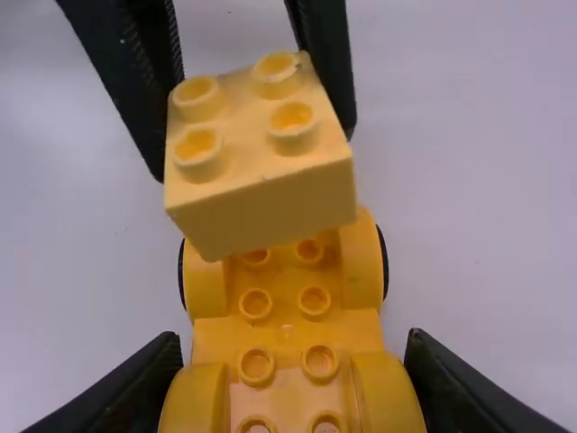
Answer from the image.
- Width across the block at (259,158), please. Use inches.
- about 1.3 in
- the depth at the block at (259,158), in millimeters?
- about 62 mm
